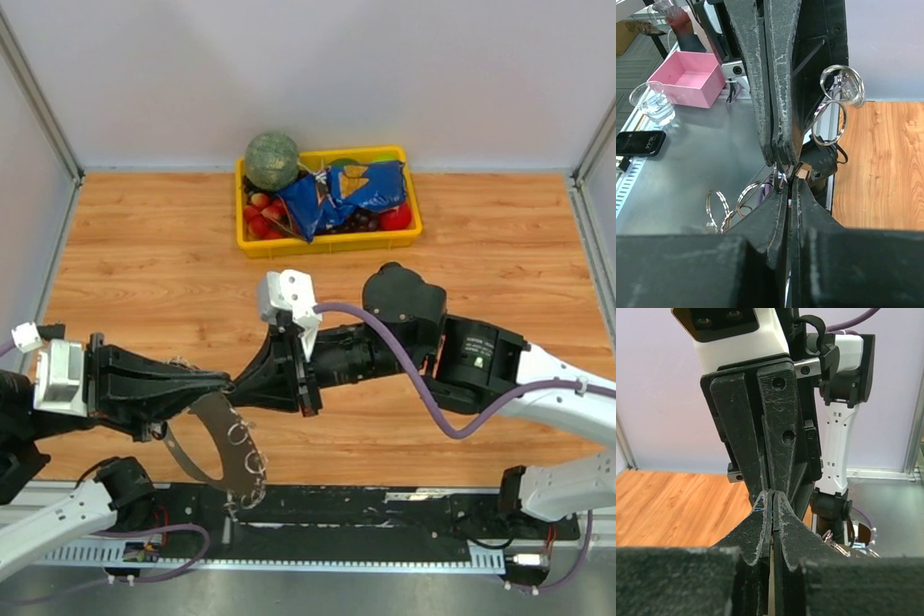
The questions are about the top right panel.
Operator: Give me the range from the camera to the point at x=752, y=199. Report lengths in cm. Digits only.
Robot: 58.9
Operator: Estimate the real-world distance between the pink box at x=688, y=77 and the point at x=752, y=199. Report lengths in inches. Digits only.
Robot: 18.8
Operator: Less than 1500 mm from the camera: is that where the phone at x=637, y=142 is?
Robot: yep
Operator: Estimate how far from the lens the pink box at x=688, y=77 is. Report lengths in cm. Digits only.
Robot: 86.2
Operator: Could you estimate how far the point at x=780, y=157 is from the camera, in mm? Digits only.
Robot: 106
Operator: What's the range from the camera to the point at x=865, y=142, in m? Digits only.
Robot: 0.614
